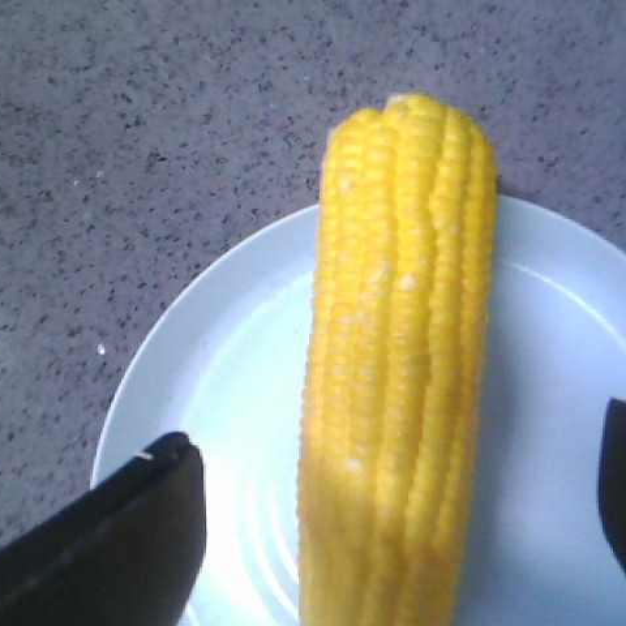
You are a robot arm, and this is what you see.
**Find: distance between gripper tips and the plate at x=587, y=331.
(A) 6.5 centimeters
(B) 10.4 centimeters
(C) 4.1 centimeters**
B

